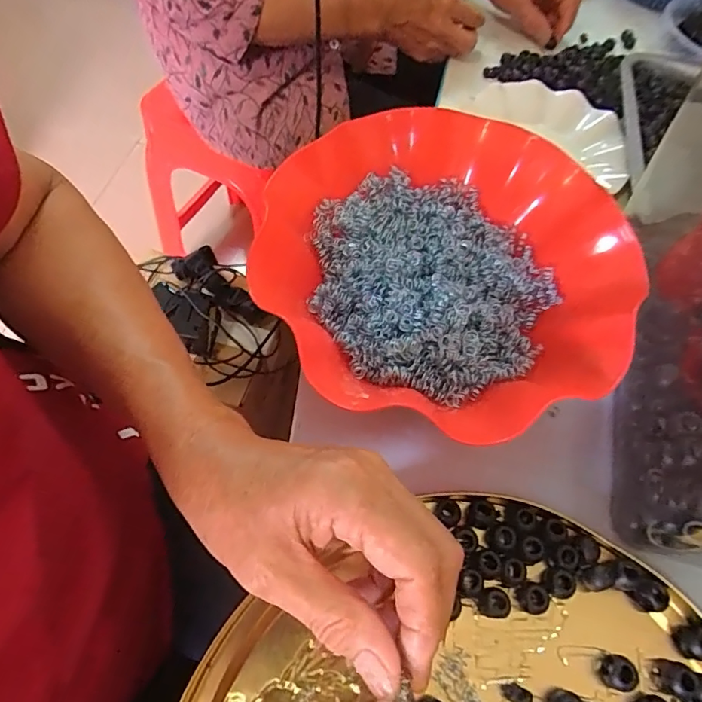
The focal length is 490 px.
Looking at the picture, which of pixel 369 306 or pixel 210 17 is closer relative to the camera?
pixel 369 306

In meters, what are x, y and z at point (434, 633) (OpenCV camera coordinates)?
(0.030, 0.102, 0.176)

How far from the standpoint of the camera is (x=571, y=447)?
1.080 feet

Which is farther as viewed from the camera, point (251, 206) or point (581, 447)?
point (251, 206)

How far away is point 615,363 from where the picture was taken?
0.257 metres

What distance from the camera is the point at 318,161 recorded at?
12.54 inches

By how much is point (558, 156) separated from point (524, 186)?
0.107 feet

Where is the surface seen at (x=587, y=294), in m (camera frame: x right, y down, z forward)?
(0.149, -0.036, 0.308)

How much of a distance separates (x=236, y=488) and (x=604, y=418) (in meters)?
0.247

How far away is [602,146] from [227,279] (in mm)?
569

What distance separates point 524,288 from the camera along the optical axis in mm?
330

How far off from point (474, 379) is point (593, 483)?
0.371 feet

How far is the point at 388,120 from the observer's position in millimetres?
342

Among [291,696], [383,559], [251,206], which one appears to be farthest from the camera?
[251,206]

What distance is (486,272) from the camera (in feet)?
1.058

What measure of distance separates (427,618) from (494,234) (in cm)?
25.7

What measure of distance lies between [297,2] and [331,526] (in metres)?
0.593

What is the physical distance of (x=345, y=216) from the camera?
1.066 ft

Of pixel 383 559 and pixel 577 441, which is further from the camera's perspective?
pixel 577 441

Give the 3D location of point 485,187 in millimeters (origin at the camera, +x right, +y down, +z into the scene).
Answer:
(104, -127, 377)

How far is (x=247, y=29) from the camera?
1.852 ft

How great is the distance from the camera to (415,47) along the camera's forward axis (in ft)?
1.942

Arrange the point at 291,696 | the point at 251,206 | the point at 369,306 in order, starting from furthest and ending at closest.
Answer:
1. the point at 251,206
2. the point at 369,306
3. the point at 291,696
